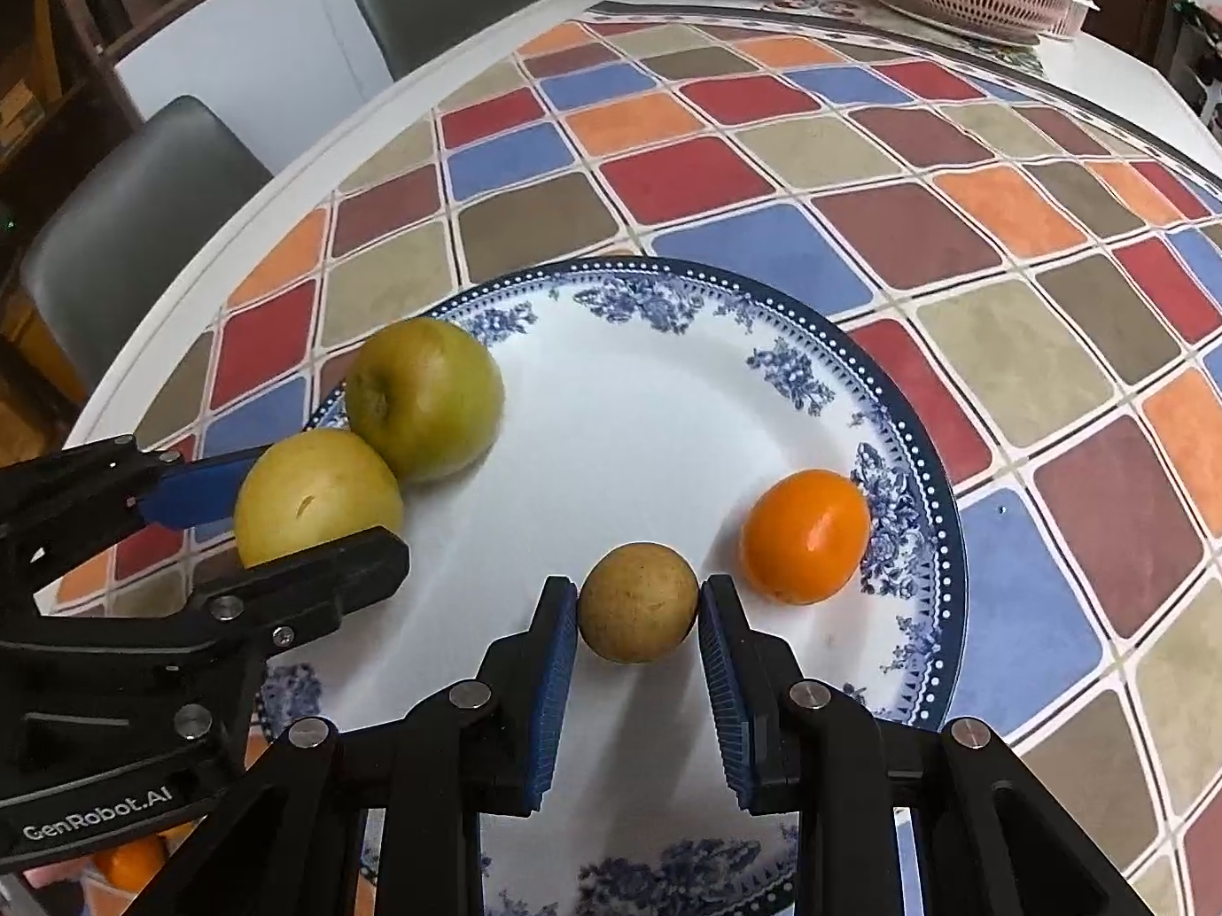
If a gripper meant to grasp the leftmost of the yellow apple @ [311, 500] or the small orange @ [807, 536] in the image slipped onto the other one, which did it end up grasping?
The small orange.
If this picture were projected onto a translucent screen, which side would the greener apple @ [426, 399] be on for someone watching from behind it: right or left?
Right.
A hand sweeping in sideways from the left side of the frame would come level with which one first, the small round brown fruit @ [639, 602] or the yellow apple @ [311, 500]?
The yellow apple.
